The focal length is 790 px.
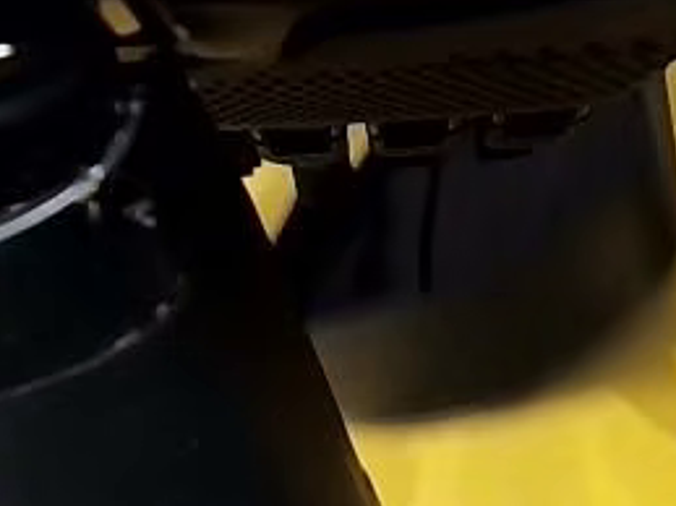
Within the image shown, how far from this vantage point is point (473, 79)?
73mm

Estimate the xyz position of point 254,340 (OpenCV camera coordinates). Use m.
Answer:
(-0.006, 0.006, 0.057)

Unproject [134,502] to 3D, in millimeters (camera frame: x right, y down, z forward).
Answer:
(-15, 18, 55)

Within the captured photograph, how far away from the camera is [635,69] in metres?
0.074

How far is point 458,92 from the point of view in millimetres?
77

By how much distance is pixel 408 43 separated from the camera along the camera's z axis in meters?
0.064

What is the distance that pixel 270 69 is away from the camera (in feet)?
0.222

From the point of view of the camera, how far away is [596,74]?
0.074 m

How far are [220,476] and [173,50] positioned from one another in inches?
1.24

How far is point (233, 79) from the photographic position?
69 millimetres

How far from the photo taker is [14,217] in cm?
5.0

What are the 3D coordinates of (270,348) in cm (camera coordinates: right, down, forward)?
(-0.5, 0.7, 5.9)

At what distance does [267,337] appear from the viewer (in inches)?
2.30

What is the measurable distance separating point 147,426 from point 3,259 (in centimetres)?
1.4
